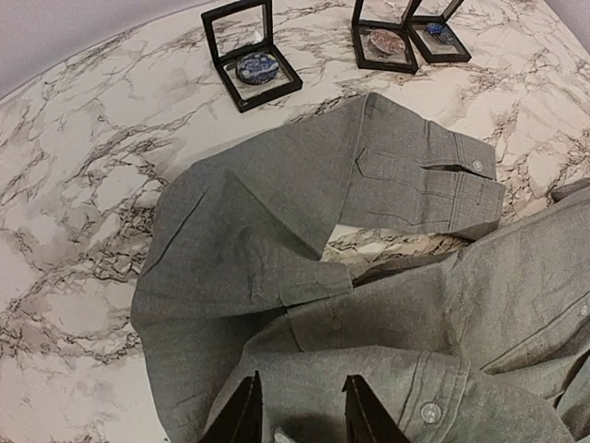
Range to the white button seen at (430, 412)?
13.6 centimeters
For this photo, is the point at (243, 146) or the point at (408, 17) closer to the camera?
the point at (243, 146)
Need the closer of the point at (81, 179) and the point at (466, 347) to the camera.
the point at (466, 347)
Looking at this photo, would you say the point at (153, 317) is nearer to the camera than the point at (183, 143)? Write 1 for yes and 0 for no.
1
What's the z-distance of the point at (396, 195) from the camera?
26.2 centimeters
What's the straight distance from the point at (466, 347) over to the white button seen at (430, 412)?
11.7 centimeters
